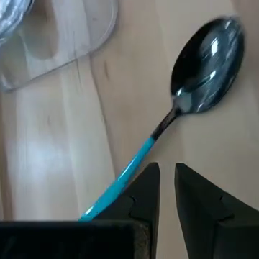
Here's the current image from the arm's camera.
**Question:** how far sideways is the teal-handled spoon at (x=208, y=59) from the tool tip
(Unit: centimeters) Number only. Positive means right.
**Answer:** 2.1

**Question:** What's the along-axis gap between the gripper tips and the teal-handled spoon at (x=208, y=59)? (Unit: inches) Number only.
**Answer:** 1.0

